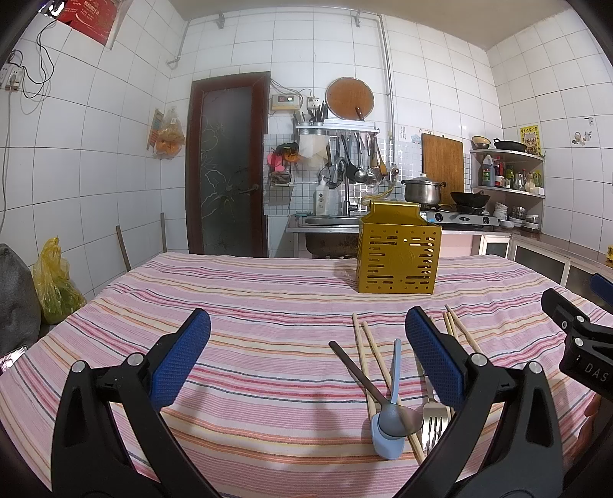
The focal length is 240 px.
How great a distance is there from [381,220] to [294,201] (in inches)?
50.24

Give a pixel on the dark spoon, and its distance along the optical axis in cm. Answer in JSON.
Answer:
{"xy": [377, 390], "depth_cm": 18.6}

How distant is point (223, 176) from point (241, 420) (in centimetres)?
174.1

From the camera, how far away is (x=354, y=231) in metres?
1.153

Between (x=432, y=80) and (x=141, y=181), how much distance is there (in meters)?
2.504

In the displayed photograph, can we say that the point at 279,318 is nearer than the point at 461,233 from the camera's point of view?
Yes

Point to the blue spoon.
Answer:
(387, 448)

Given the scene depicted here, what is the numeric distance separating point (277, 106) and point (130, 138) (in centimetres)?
107.7

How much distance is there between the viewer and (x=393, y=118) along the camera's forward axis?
1558mm

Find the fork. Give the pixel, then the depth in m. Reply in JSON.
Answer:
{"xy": [432, 416], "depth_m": 0.139}

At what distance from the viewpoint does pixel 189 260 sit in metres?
0.555

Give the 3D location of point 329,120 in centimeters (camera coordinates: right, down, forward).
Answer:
(16.6, -88.6, 153.3)

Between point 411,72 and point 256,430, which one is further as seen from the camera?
point 411,72

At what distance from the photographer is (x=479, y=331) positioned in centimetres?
25.8

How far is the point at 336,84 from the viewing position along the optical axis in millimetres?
1485

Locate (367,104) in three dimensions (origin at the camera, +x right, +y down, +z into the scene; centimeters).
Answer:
(46.6, -106.2, 153.1)

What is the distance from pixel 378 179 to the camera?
161.8 cm

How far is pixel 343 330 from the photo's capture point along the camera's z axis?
11.92 inches

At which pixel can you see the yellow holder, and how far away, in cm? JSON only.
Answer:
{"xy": [399, 250], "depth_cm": 40.0}

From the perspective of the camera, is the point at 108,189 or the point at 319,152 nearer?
the point at 108,189

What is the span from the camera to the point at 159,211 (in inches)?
64.78
